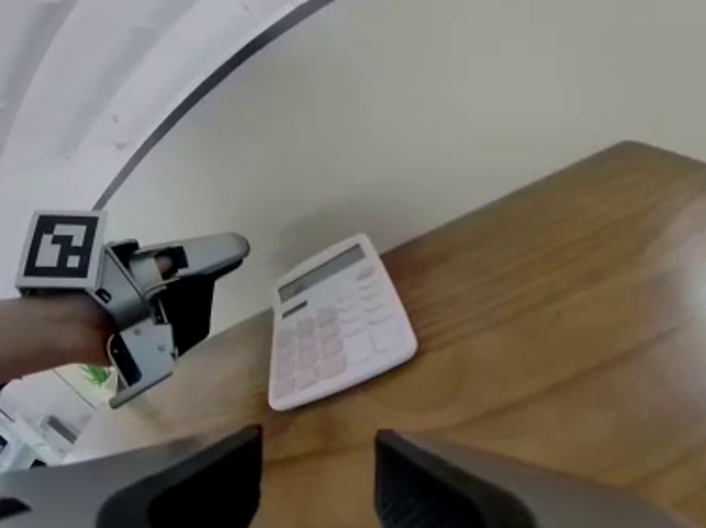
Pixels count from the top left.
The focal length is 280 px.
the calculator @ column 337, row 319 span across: 0.12m
